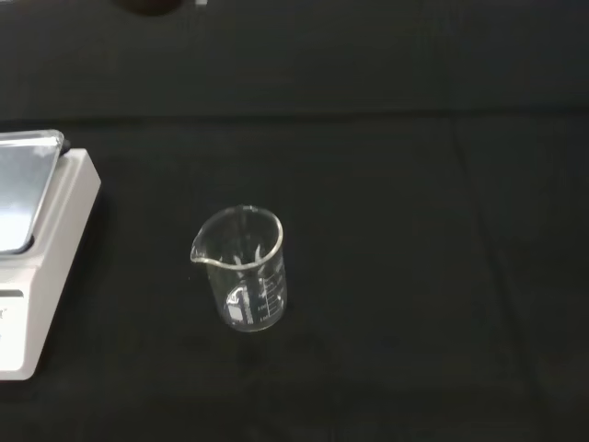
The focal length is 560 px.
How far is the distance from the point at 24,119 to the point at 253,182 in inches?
12.53

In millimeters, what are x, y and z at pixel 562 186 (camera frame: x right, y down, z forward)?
(278, -37, 594)

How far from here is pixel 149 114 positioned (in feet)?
2.31

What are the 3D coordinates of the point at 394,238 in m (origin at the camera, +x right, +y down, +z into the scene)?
(0.096, 0.017, 0.556)

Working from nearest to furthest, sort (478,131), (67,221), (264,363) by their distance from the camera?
(264,363) → (67,221) → (478,131)

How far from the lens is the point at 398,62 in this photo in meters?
0.76

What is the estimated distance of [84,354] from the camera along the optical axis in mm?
486

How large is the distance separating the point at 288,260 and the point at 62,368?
21.9 centimetres

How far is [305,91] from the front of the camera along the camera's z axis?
2.375ft

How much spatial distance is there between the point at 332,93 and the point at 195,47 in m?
0.22

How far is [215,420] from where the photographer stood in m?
0.44

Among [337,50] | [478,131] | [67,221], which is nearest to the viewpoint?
[67,221]

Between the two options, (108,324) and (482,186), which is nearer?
(108,324)

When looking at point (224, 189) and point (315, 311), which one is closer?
point (315, 311)

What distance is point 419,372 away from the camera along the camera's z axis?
0.46 m

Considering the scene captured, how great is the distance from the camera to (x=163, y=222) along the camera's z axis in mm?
584

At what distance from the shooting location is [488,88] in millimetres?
711

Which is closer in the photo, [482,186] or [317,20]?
[482,186]

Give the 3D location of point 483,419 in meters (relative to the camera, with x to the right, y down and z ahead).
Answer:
(0.143, 0.152, 0.435)

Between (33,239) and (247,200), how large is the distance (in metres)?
0.21

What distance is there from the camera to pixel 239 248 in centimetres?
48.8

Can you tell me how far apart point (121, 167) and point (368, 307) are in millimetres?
329
